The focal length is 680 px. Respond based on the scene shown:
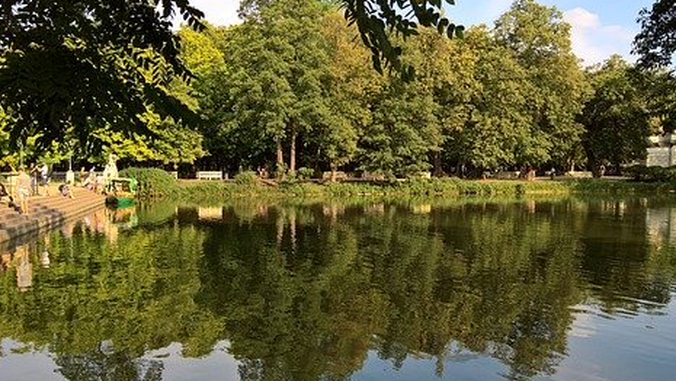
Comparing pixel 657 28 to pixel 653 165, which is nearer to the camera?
pixel 657 28

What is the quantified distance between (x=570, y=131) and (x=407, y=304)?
156 feet

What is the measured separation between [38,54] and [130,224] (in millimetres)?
22403

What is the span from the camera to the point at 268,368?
26.0 feet

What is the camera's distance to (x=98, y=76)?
344 cm

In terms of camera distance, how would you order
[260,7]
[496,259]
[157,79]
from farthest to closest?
[260,7] → [496,259] → [157,79]

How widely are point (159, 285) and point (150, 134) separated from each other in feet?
31.7

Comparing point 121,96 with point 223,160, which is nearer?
point 121,96

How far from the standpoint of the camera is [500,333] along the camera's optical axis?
977 centimetres

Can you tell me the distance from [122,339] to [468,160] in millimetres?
47538

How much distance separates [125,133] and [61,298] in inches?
350

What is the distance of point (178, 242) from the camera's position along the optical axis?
19.5m

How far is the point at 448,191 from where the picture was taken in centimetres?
4812

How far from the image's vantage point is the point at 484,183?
50.3m

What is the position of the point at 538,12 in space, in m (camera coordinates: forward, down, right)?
(54.42, -14.23, 16.01)

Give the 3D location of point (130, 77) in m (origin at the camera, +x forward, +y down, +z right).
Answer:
(3.99, -0.67, -1.24)

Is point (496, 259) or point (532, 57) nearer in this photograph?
point (496, 259)

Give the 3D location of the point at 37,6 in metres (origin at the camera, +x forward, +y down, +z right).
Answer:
(3.68, -1.02, -1.67)

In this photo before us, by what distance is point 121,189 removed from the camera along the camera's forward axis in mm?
39648

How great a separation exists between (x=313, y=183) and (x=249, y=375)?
3808cm

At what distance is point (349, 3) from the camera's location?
272 centimetres

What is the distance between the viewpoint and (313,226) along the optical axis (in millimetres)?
24771

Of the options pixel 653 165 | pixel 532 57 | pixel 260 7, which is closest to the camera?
pixel 260 7
